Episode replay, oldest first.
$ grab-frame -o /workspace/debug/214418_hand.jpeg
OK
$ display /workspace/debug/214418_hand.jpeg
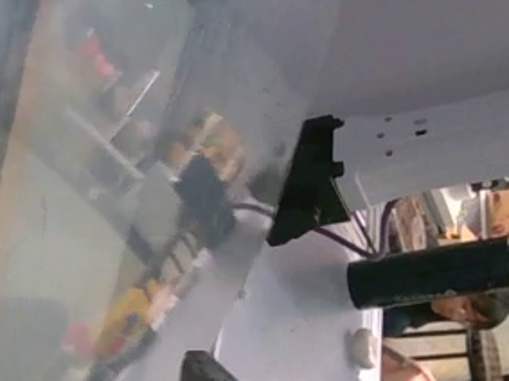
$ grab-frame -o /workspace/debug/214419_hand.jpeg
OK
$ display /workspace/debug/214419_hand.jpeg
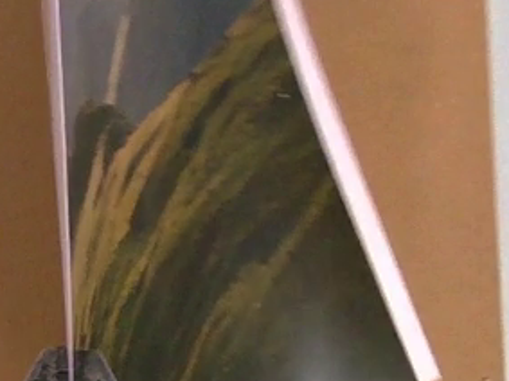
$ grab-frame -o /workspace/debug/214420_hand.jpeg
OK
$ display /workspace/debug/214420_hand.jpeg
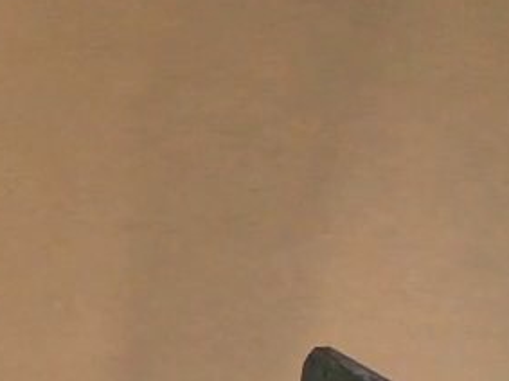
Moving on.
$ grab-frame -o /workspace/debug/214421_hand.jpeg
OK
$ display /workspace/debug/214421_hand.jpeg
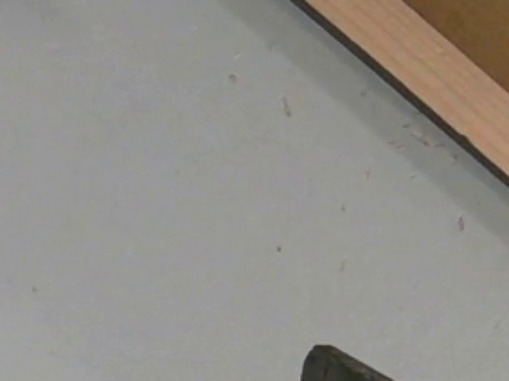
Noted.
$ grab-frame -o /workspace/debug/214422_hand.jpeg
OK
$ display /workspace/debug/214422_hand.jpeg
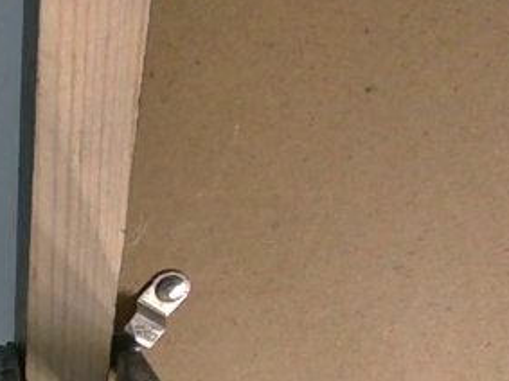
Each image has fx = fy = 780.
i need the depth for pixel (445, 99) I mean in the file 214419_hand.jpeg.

15.9 inches.

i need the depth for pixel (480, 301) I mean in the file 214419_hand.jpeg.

16.1 inches.

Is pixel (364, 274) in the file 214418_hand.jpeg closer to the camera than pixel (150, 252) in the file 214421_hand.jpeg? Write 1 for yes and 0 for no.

0

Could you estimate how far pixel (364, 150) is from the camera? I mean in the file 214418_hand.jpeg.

25.4 inches.

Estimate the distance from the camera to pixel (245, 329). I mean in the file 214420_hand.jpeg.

10.1 inches.

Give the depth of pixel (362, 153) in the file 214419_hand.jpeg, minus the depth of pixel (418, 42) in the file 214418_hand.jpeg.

-23.2 inches.

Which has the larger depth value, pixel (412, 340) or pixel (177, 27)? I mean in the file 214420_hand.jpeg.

Pixel (412, 340).

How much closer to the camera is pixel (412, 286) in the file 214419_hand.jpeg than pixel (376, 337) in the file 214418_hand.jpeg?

31.7 inches.

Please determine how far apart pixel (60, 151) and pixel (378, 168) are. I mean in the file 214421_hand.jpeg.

3.7 inches.

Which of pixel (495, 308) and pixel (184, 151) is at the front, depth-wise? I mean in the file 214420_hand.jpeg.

Pixel (184, 151).

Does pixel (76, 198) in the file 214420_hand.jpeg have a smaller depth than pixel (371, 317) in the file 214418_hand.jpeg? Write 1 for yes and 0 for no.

1

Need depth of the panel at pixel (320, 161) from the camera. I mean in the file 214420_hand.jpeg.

9.8 inches.

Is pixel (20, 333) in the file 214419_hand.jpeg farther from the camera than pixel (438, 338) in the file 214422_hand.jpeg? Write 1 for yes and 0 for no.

1

